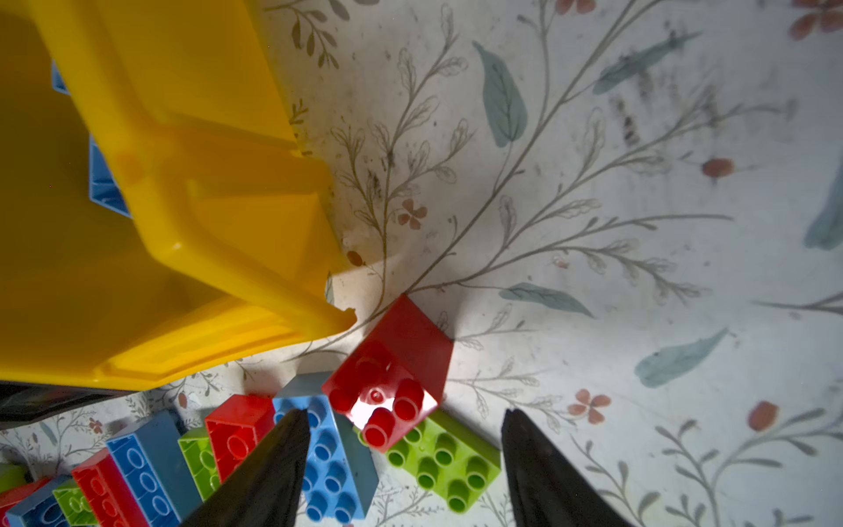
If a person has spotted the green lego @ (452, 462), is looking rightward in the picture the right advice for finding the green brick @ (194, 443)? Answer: no
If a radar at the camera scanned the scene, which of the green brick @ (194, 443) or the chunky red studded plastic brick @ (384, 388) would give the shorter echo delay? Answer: the chunky red studded plastic brick
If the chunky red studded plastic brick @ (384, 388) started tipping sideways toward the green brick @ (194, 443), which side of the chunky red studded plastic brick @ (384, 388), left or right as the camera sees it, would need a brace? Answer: left
